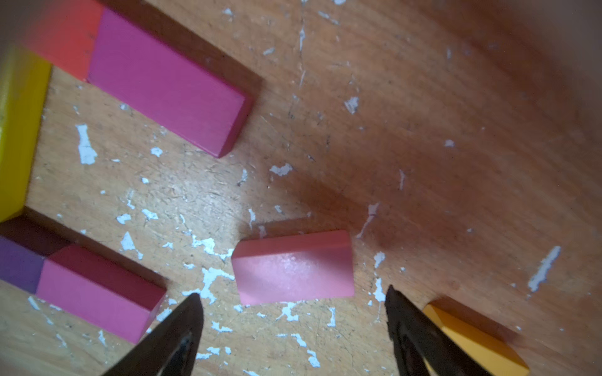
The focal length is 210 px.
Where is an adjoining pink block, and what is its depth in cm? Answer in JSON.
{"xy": [295, 268], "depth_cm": 10.9}
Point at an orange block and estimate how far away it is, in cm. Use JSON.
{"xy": [61, 35], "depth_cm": 8.7}
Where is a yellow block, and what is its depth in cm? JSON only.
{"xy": [496, 357], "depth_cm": 12.0}
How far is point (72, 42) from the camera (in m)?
0.09
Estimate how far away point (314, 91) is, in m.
0.10
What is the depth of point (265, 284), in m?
0.11
